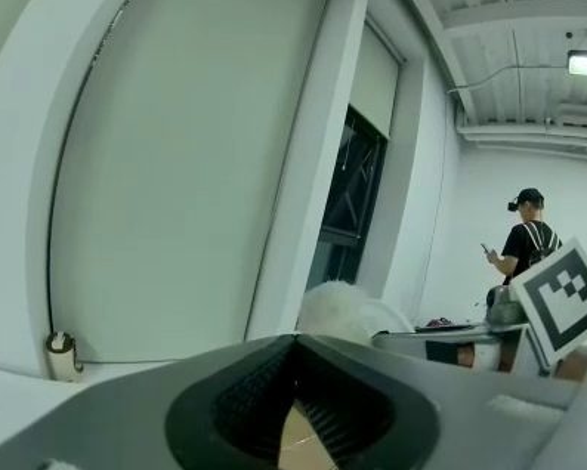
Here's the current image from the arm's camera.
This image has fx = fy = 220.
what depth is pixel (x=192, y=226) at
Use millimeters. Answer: 781 millimeters.
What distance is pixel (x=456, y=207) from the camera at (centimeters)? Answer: 233.5 centimeters.
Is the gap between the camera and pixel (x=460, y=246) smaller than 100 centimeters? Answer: No.
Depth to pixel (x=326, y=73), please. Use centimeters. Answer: 86.4 centimeters.
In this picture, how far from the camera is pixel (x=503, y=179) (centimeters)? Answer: 199.1 centimeters.
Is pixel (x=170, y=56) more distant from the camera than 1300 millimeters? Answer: No.
